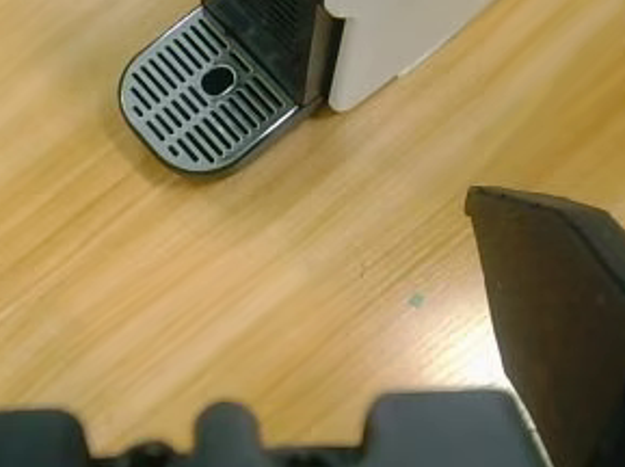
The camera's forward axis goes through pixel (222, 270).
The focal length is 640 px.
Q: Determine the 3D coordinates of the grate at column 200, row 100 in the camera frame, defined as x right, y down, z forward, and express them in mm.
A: (-12, -92, 347)
